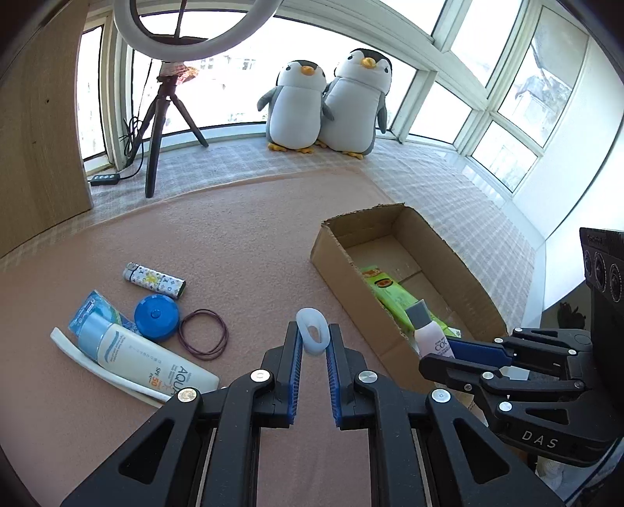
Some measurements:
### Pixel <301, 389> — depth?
207 mm

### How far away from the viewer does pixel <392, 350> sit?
218 mm

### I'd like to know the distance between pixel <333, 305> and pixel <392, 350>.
88 mm

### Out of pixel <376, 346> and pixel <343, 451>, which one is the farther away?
pixel <376, 346>

